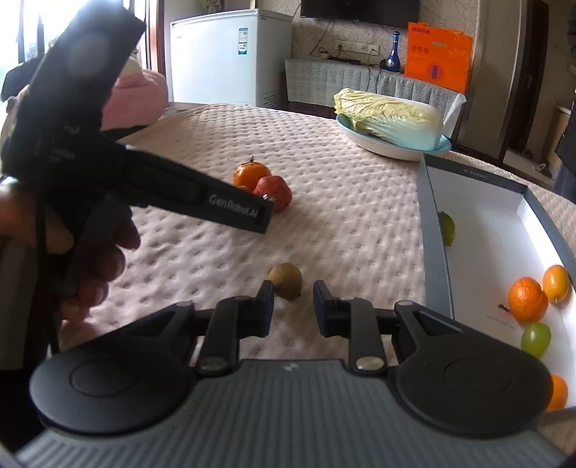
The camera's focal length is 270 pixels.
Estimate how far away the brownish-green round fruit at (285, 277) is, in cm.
17.8
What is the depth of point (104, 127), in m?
0.357
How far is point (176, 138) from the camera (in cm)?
40.6
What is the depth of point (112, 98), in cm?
35.6
